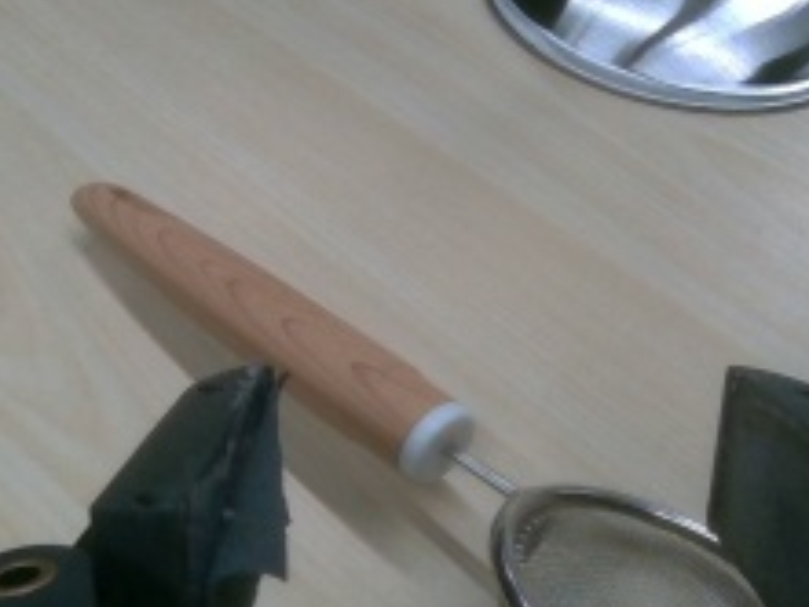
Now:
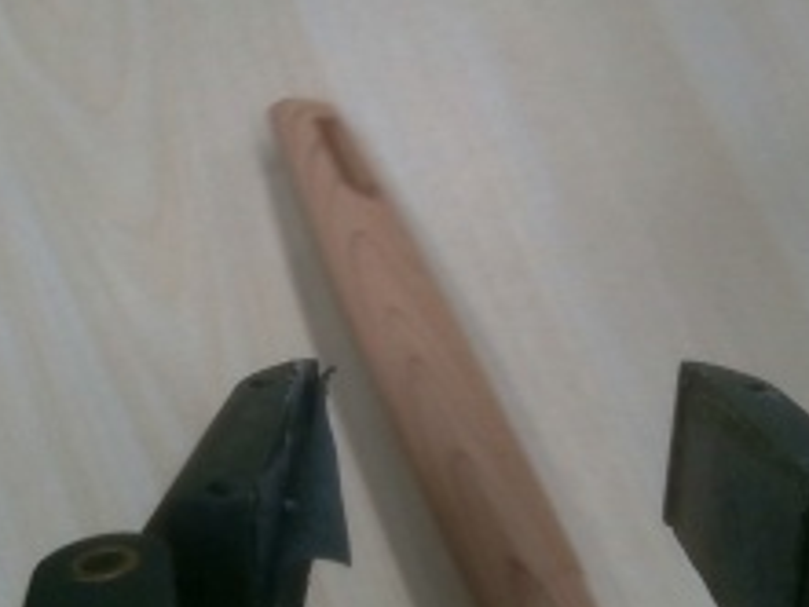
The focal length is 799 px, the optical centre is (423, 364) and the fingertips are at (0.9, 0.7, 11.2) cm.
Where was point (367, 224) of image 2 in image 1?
[167, 224]
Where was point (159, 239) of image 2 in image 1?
[7, 318]
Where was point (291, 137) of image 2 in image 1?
[92, 205]
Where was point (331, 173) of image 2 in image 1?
[130, 210]
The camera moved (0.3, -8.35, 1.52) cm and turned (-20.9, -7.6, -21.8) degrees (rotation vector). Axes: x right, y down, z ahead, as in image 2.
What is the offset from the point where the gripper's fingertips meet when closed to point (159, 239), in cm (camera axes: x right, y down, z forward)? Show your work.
Match in image 1: (7, 318)
Lens distortion: small
Corrected for the turn = (7, 318) rotated by (20.9, 7.6, 21.8) degrees = (196, -125)
Shift in y = -125 - 239 = -364 px
Pixels from centre = -125 - 364 = -489 px
Depth = (focal length * move down - pixels from centre * move ahead) / shift = (799 * (-8.35) - (-489) * 1.52) / (-364) = (-6671.65 - (-743.28)) / (-364) = -5928.37 / (-364) = 16.3 cm
Right of the camera = (x - centre x) * depth / focal length = (159 - 423) * 16.3 / 799 = -5.4 cm
Down from the camera = (y - centre y) * depth / focal length = (239 - 364) * 16.3 / 799 = -2.6 cm
From the fingertips = (right, down, depth) - fingertips = (-5.4, -2.6, 16.3) - (0.9, 0.7, 11.2) = (-6.3, -3.3, 5.1) cm
If I closed now, would that point be between the fingertips? no
